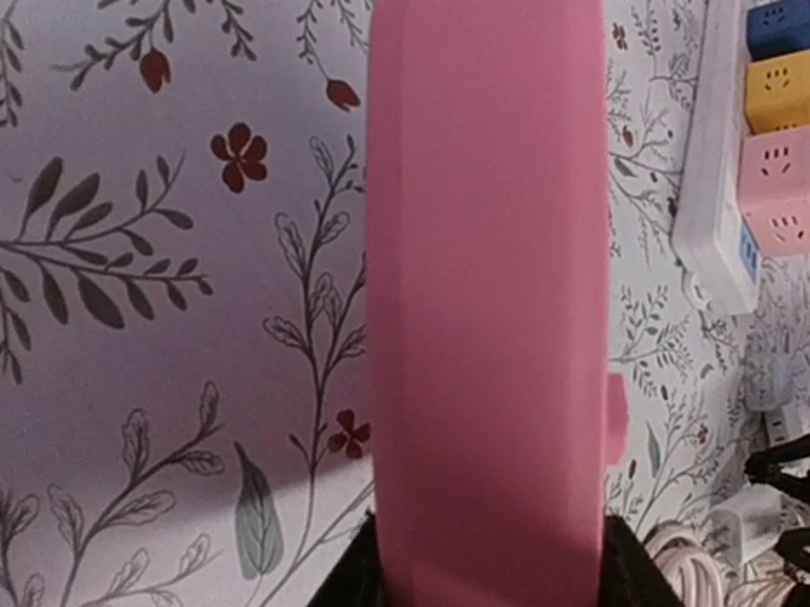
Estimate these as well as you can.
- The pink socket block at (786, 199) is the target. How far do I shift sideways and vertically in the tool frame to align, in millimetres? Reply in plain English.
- The alignment correction needed for the pink socket block at (786, 199) in the gripper's own frame is 166 mm right and 26 mm down.
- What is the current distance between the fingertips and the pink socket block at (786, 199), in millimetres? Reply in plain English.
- The pink socket block at (786, 199) is 284 mm away.
